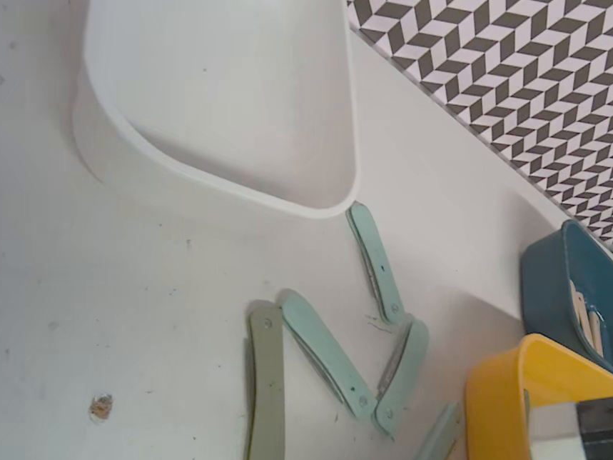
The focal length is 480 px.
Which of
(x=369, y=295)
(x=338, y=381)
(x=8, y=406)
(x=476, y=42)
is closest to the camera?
(x=8, y=406)

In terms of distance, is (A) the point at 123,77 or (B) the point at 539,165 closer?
(A) the point at 123,77

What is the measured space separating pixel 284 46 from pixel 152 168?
8.49 inches

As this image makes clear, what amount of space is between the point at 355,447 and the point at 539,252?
0.344 metres

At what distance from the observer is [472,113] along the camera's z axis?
61.5 cm

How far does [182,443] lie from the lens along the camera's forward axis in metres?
0.259

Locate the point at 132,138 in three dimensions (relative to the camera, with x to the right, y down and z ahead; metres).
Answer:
(-0.074, -0.037, 0.223)

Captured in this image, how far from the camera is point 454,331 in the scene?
1.459 ft

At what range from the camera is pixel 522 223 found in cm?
61.7

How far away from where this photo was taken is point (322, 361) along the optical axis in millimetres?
323

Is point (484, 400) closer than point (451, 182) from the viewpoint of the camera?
Yes

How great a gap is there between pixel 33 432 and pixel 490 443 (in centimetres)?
31.5

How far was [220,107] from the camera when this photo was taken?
1.166 feet

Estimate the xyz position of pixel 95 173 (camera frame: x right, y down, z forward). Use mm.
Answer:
(-112, -28, 277)

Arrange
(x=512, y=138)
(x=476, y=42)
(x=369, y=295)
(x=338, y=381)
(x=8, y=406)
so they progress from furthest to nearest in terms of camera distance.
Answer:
1. (x=512, y=138)
2. (x=476, y=42)
3. (x=369, y=295)
4. (x=338, y=381)
5. (x=8, y=406)

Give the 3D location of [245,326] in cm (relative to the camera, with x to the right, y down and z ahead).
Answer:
(-3.5, 5.8, 30.8)

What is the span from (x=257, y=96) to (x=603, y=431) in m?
0.309

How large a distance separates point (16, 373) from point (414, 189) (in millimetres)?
366

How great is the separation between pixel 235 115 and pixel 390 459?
261 millimetres

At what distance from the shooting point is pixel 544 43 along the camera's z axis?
52.3cm

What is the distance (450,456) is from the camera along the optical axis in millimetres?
380

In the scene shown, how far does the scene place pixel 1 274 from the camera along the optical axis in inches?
9.36

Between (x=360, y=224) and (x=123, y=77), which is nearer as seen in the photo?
(x=123, y=77)
